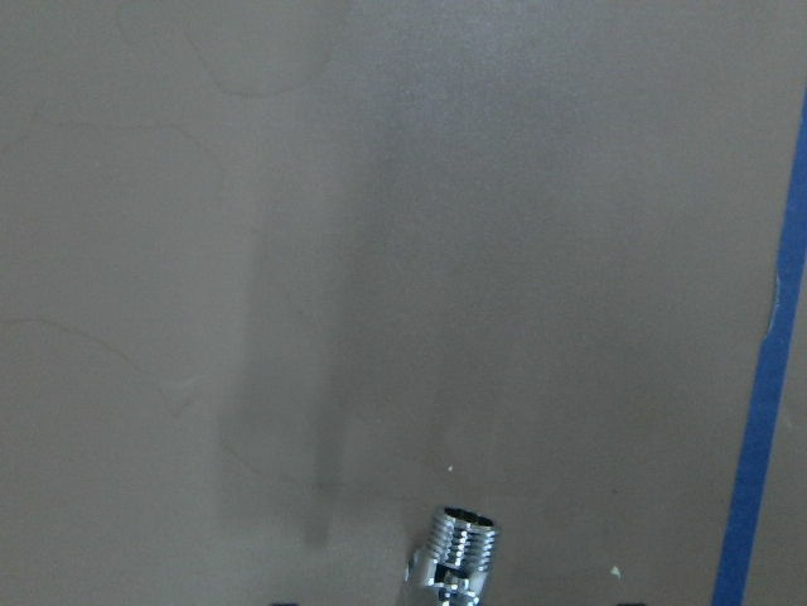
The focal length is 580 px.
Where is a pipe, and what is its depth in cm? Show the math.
Pixel: (457, 556)
Endpoints: (418, 548), (490, 568)
Size in the image = sqrt((490 - 418)**2 + (568 - 548)**2) = 75 px
Real size ~ 2.2 cm
Depth = focal length * real size / size in the image = 580 * 2.2 / 75 = 17.0 cm
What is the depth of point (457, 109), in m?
0.206
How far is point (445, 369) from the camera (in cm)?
20.0
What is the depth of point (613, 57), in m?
0.207
